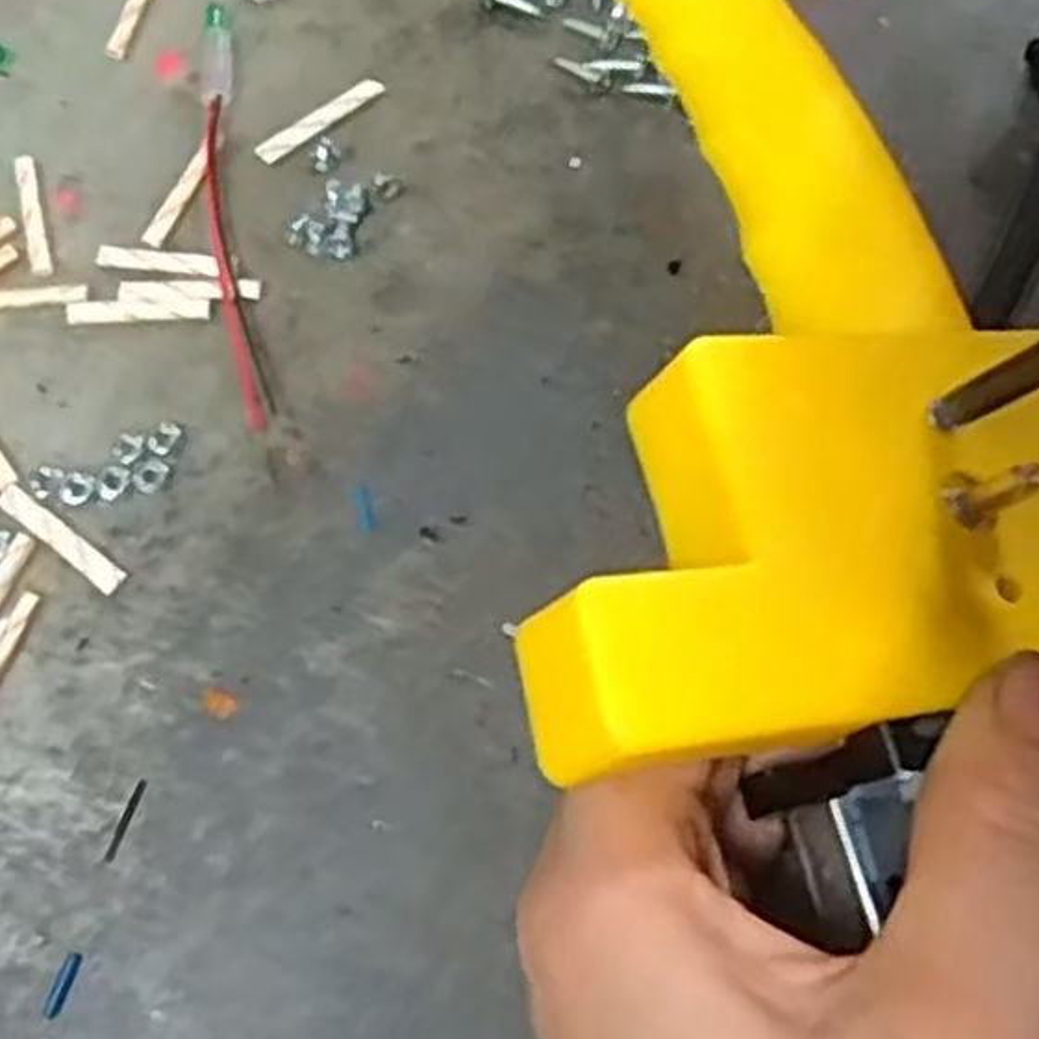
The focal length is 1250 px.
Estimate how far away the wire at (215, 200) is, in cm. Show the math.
Opposite edges: (210, 5), (253, 431)
Physical size ≈ 9.4 cm
Size in pixels = √((253 − 210)² + (431 − 5)²) = 428 px
Depth = focal length × physical size ÷ size in pixels = 1250 × 9.4 ÷ 428 = 27.5 cm
